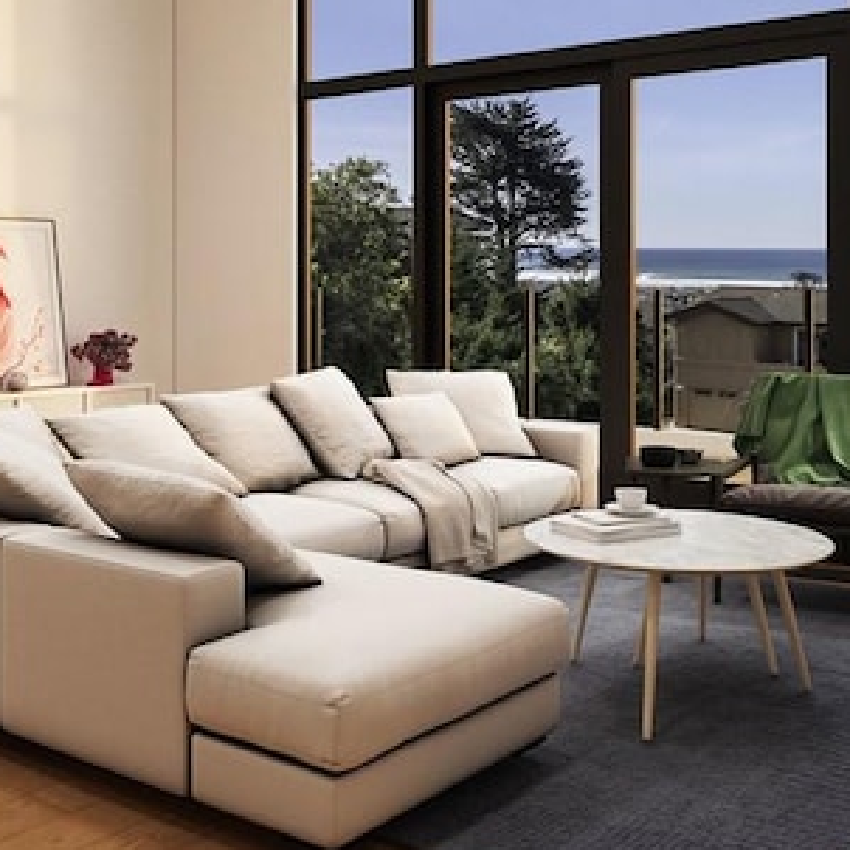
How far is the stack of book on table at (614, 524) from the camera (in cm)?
387.3
